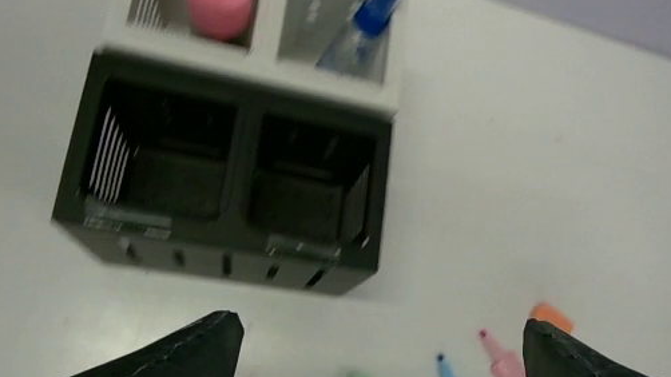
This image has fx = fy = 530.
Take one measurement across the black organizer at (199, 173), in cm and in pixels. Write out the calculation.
Physical span ≈ 18.6 cm
Edge pixels: (69, 148), (383, 215)
Span in pixels = √((383 - 69)² + (215 - 148)²) = 321 px
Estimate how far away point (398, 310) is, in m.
0.472
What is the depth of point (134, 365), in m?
0.101
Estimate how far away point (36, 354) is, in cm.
37.9
